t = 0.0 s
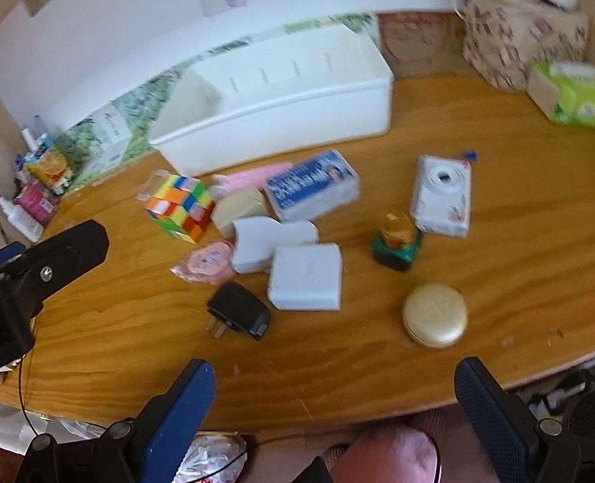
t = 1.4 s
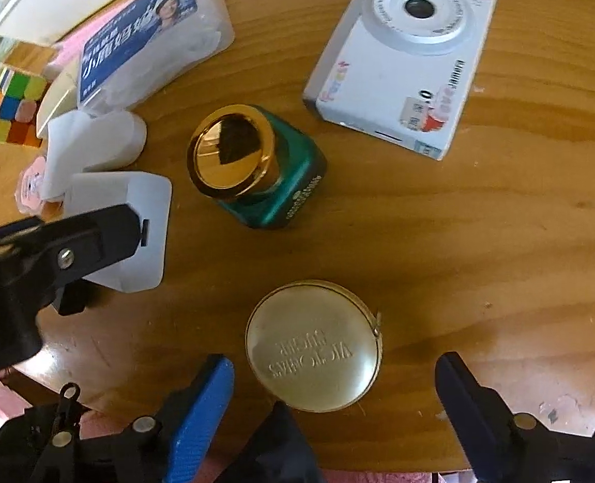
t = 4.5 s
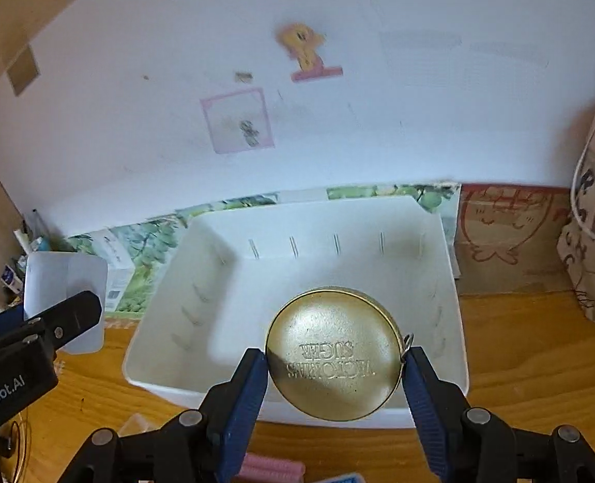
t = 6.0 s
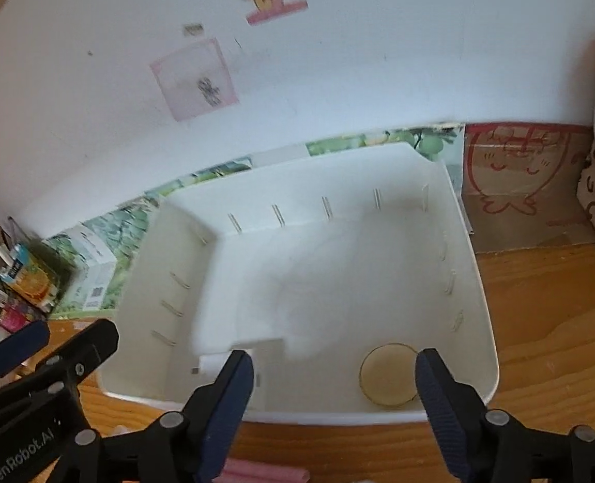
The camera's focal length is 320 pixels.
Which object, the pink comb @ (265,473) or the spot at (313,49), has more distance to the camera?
The spot at (313,49).
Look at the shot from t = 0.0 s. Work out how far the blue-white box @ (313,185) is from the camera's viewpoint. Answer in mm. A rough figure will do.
315 millimetres.
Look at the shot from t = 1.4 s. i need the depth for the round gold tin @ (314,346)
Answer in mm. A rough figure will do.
109 millimetres.
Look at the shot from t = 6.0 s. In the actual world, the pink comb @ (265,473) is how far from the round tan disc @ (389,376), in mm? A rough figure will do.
126 millimetres.
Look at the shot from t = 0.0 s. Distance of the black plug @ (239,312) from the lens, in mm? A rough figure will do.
270 millimetres.
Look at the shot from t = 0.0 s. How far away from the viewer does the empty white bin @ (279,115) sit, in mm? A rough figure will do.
350 millimetres.
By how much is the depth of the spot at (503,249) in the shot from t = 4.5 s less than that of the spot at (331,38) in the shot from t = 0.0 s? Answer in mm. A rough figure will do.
109 millimetres.
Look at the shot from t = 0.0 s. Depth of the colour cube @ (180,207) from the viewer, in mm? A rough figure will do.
326 millimetres.
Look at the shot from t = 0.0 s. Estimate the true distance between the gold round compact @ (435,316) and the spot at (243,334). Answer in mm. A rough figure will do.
169 millimetres.
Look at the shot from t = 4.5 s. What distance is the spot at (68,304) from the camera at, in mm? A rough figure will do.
124 millimetres.
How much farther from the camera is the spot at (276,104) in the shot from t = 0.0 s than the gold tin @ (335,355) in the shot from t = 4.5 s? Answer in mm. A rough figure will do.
231 millimetres.
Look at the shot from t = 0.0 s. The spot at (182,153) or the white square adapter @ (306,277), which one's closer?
The white square adapter @ (306,277).
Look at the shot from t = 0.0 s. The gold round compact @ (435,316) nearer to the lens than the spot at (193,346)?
Yes.
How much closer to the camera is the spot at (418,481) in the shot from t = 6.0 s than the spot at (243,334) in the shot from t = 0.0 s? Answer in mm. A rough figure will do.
107 millimetres.
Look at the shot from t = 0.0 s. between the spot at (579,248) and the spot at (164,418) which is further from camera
The spot at (579,248).
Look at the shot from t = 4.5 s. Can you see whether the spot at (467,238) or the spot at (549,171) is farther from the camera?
The spot at (467,238).
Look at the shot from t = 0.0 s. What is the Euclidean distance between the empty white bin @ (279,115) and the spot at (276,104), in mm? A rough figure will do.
16 millimetres.
